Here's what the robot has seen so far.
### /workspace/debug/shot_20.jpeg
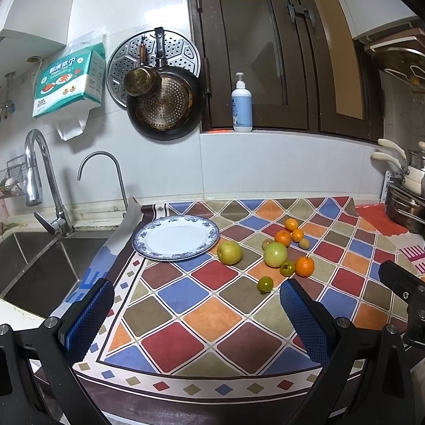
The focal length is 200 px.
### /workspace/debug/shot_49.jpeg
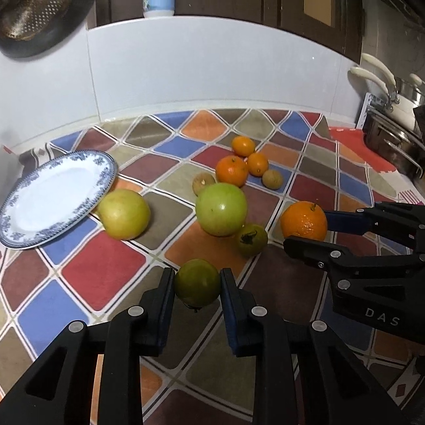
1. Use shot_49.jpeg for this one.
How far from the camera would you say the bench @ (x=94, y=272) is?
0.166 m
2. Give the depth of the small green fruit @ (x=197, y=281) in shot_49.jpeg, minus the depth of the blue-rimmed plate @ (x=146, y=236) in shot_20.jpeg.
-0.415 m
